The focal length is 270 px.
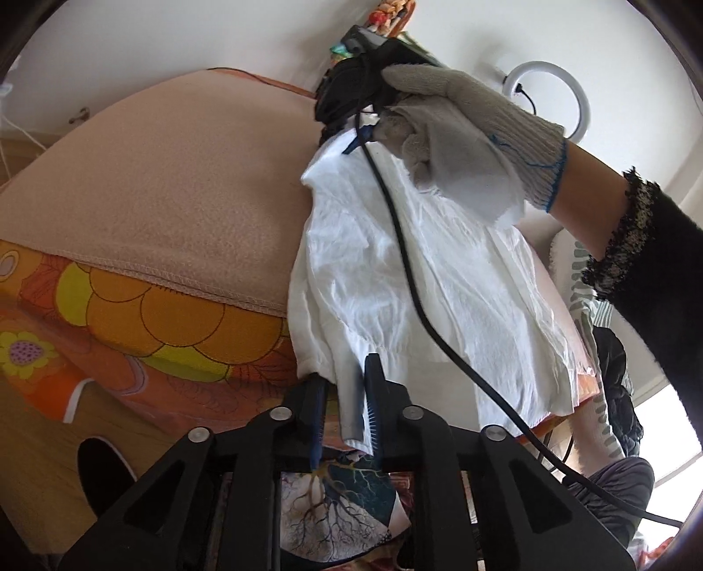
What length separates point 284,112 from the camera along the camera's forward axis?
330mm

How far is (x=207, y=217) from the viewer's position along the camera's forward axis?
151 mm

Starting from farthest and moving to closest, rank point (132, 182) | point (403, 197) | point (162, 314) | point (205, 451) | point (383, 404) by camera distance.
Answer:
point (403, 197) > point (132, 182) > point (162, 314) > point (383, 404) > point (205, 451)

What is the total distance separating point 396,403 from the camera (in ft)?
0.280

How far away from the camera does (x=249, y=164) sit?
20.6cm

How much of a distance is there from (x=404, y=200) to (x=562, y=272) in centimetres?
90.9

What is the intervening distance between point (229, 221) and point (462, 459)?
0.562ft

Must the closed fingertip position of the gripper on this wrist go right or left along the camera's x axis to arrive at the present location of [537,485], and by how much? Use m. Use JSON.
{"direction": "right", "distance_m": 0.049}

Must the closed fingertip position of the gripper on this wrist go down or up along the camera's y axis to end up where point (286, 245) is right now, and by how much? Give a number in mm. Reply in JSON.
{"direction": "up", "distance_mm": 64}

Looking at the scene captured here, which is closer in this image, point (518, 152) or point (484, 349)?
point (518, 152)

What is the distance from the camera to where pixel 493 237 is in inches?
15.60

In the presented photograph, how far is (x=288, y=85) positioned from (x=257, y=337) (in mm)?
589

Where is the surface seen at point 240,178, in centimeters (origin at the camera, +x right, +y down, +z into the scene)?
(-8.3, -8.8, 18.8)

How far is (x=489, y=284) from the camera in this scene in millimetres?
287

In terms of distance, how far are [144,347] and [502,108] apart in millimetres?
230

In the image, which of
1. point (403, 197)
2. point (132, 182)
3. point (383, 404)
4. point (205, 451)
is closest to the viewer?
point (205, 451)

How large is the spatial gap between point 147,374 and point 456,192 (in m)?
0.210

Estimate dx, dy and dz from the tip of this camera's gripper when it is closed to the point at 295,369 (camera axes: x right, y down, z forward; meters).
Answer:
(-0.025, 0.004, -0.003)

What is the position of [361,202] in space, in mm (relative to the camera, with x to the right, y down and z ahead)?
(14, -78, 230)

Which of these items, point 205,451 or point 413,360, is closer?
point 205,451

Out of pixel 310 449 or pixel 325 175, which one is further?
pixel 325 175

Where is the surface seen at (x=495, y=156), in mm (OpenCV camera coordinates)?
(88, -80, 128)

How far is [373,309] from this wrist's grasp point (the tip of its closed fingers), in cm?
4.7

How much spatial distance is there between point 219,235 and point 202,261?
23mm

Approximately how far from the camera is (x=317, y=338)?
4.96 inches

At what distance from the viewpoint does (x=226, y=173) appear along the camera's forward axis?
7.25 inches

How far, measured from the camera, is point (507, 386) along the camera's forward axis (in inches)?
7.91
